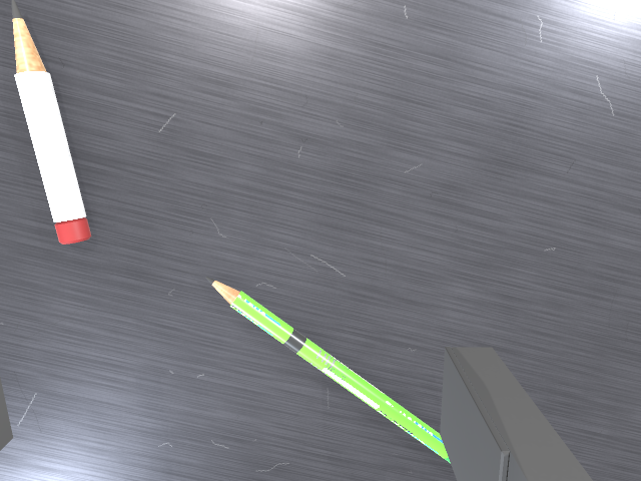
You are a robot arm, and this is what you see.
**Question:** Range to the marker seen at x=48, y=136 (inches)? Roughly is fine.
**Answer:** About 7 in

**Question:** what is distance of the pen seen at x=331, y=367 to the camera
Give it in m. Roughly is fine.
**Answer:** About 0.19 m

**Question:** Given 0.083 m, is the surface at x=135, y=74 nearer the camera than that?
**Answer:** Nope

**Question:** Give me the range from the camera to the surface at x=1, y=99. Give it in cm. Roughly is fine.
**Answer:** About 18 cm

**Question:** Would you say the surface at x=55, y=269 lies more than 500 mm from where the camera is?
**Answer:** Nope

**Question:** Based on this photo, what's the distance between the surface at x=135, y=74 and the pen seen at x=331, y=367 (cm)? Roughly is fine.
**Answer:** About 14 cm

